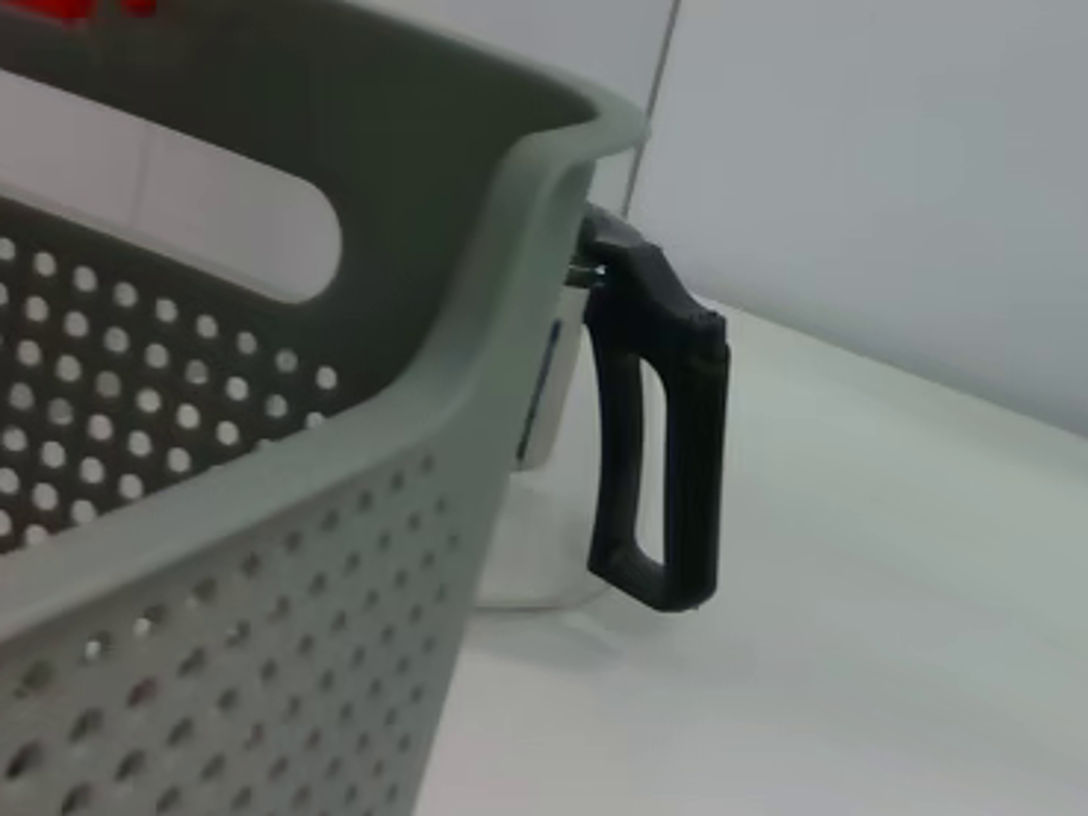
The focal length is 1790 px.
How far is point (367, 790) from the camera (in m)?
0.307
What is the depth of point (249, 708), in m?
0.246
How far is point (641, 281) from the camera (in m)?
0.515
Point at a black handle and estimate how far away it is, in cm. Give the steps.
Position in the image: (644, 319)
Edges: (654, 247), (664, 612)
Size in pixels = sqrt((664 - 654)^2 + (612 - 247)^2) = 365 px
True size ≈ 10.9 cm
Depth = focal length * true size / size in pixels = 1790 * 10.9 / 365 = 53.5 cm
